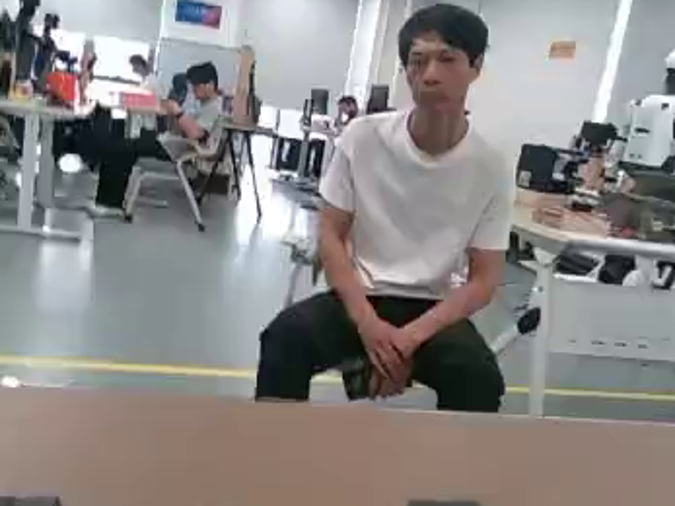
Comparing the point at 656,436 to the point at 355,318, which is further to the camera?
the point at 355,318

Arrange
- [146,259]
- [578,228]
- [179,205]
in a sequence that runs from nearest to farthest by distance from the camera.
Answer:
[578,228] < [146,259] < [179,205]

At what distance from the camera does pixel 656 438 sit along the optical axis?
0.74 m

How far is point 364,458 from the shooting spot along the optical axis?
1.926ft

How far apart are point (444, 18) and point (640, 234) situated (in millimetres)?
1289

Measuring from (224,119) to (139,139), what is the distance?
623 mm

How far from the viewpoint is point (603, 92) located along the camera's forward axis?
5.62 metres

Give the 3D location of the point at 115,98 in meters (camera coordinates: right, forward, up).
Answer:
(-1.674, 5.603, 1.165)

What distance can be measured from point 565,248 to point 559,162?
36.2 cm

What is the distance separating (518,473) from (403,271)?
1140 mm

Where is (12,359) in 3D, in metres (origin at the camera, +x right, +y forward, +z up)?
(-1.124, 2.517, -0.367)

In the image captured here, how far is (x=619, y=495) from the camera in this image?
60.7 cm

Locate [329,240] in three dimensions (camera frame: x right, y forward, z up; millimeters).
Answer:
(-20, 1730, 28)

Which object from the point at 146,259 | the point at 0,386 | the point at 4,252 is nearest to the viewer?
the point at 0,386

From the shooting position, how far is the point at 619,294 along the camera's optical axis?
257.5 centimetres

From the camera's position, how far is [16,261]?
3.66m

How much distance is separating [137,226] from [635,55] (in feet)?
11.89

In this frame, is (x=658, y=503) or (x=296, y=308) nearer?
(x=658, y=503)

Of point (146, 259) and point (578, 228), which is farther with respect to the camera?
point (146, 259)

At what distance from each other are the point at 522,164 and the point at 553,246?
0.40 metres

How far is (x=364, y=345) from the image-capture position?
1707mm

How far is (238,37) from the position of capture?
6616 mm

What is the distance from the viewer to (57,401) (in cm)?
58.1
